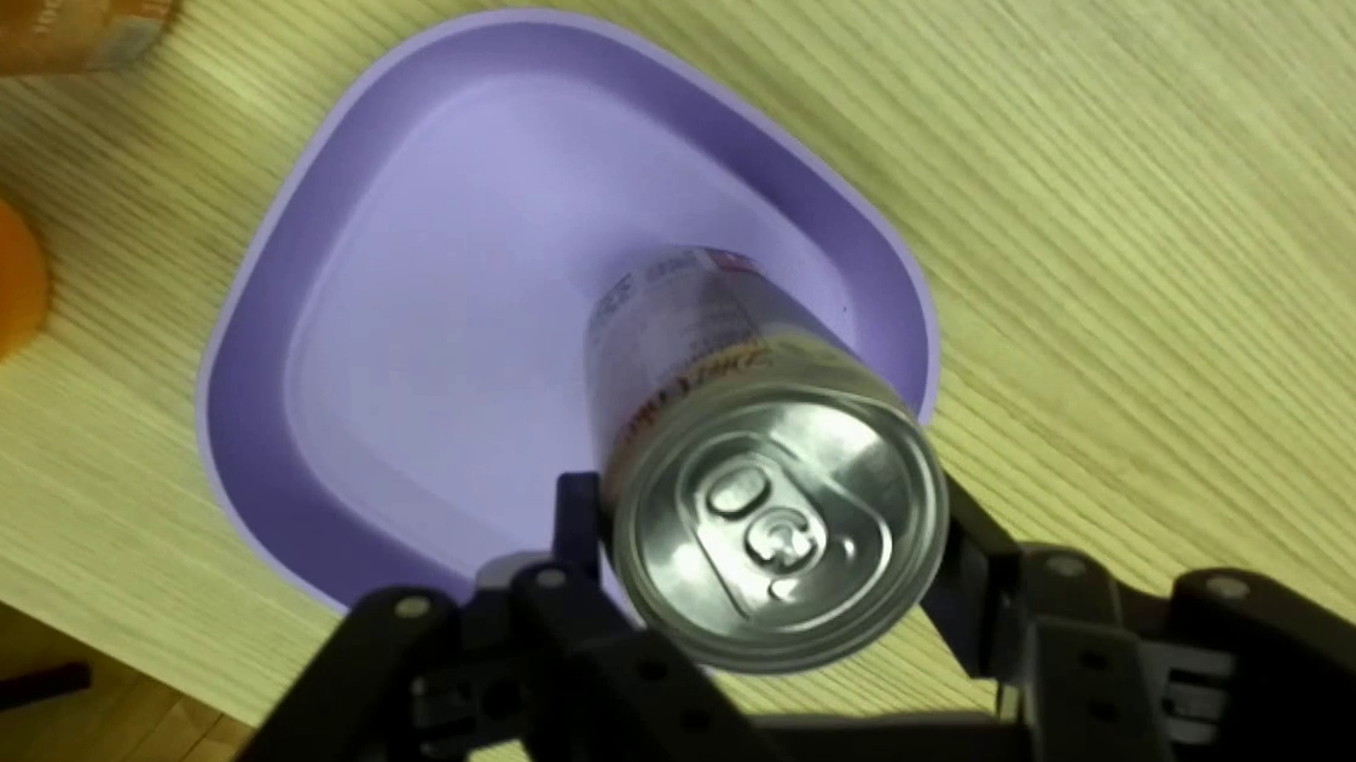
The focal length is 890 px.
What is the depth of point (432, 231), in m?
0.25
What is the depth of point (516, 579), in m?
0.13
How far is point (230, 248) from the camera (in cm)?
25.9
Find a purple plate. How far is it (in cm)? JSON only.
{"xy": [531, 152], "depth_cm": 24.2}
